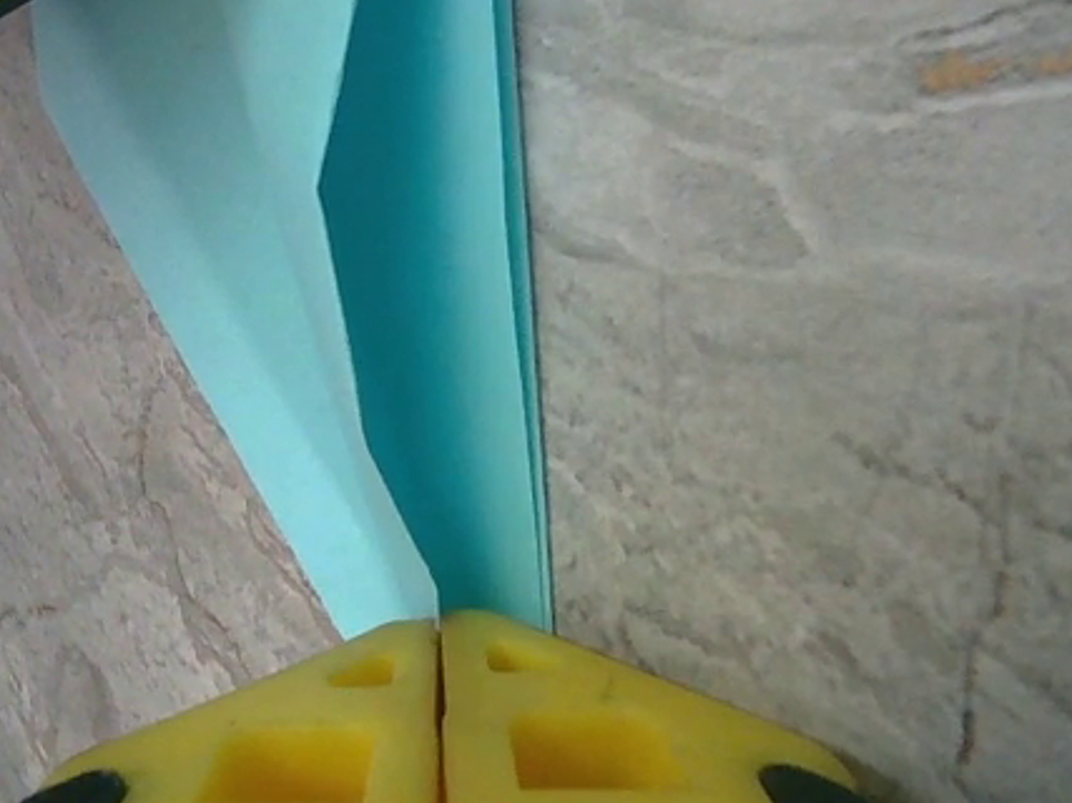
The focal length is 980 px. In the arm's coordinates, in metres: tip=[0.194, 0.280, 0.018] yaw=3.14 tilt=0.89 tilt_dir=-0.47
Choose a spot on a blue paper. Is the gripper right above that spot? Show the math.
Blue paper: at (327, 254)
Spot straight below the gripper: (483, 649)
Gap right in the picture ≈ -0.016 m
Gap up in the picture ≈ 0.039 m
Picture right, in the arm's axes = (cos(yaw), sin(yaw)) = (cos(3.14), sin(3.14)) = (-1.000, 0.002)
Picture up, in the arm's axes = (-sin(yaw), cos(yaw)) = (-0.002, -1.000)
Move = gap right * picture right + gap up * picture up = -0.016 * (-1.000, 0.002) + 0.039 * (-0.002, -1.000) = (0.016, -0.039) m
Target = tip + move = (0.194, 0.280) + (0.016, -0.039) = (0.210, 0.241) m
Distance to move = sqrt(0.016^2 + (-0.039)^2) = 0.042 m
Lined up (within 0.02 m)? 0.042 >= 0.02, so no
